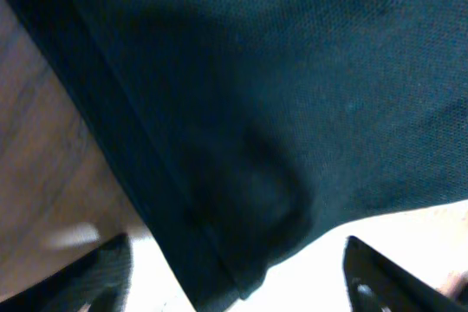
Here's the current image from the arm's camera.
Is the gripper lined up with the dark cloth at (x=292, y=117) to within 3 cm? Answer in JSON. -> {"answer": false}
